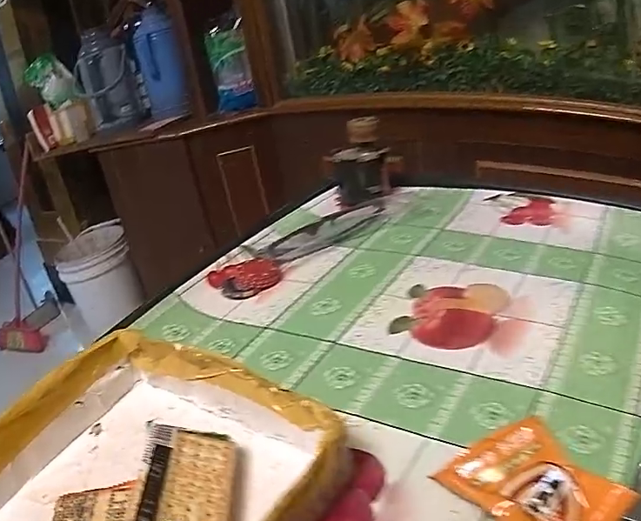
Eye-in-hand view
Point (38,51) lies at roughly 69.2 in from the camera.
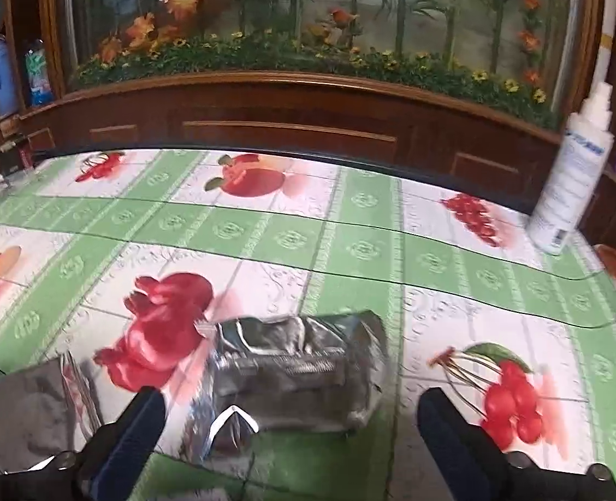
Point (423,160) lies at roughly 38.0 in from the camera.
